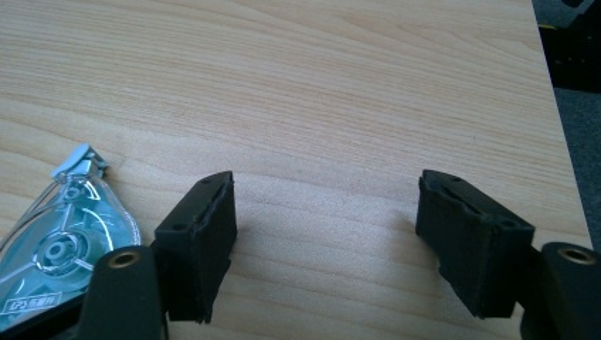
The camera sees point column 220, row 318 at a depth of 9.3 cm.
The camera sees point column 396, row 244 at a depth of 10.5 cm.
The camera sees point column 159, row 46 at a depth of 15.7 cm.
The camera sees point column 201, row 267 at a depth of 6.2 cm.
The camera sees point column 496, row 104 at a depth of 13.6 cm.
